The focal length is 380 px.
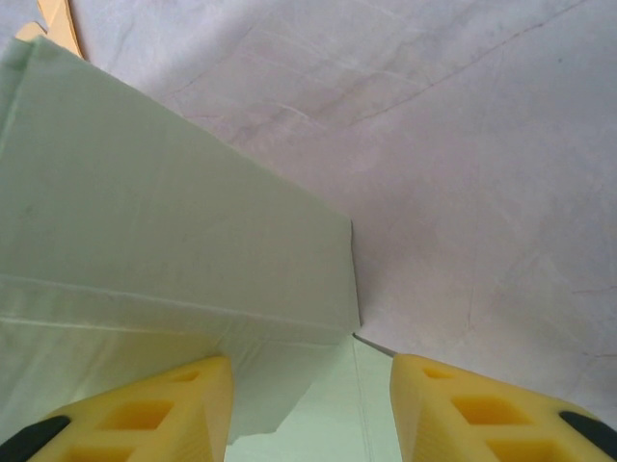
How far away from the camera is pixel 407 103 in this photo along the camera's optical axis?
12.3 centimetres

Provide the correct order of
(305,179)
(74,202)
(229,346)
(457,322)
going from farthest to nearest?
(305,179)
(457,322)
(229,346)
(74,202)

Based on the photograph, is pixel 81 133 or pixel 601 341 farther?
pixel 601 341

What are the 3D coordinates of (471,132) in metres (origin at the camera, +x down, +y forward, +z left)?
(-0.030, 0.111, -0.050)

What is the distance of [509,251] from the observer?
0.105 m

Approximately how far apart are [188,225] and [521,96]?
9.5 cm

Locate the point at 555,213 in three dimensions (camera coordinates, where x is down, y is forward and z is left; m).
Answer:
(-0.005, 0.099, -0.066)

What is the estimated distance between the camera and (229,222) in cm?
9.0

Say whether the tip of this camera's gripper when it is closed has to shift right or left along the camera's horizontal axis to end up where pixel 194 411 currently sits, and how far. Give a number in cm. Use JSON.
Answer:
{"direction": "left", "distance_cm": 2.1}

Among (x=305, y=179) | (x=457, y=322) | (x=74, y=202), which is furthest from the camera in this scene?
(x=305, y=179)

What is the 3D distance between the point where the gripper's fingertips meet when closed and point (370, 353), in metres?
0.043

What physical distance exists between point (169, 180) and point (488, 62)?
0.312 ft

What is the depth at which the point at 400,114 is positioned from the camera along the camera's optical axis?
0.124 m

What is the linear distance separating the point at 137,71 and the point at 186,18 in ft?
0.155

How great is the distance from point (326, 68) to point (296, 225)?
0.223ft

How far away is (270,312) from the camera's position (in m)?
0.096

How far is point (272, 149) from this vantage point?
156mm

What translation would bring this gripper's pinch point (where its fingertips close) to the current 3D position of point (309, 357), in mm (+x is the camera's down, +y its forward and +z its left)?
(5, 28, 0)

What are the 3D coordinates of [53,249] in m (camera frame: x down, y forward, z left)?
(0.003, 0.061, 0.040)

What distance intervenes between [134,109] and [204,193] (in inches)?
0.87

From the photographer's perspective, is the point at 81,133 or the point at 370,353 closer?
the point at 81,133

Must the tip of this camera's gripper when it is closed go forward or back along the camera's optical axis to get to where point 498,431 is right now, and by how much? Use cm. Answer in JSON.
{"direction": "back", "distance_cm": 3.5}

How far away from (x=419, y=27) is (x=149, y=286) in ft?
0.368

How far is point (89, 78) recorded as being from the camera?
0.069m

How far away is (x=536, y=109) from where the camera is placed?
101 mm

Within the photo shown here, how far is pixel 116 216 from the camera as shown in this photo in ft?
0.226

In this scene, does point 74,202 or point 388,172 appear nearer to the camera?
point 74,202
